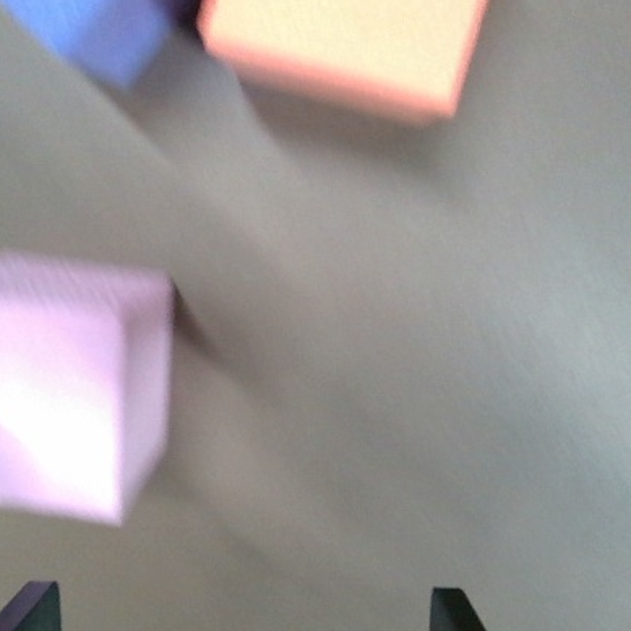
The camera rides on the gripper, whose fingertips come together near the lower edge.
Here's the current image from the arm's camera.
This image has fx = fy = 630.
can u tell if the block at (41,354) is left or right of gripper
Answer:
Left
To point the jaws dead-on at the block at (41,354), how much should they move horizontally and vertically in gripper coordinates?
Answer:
5.6 cm left and 6.9 cm up
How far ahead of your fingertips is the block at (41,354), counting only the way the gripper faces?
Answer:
1.3 cm
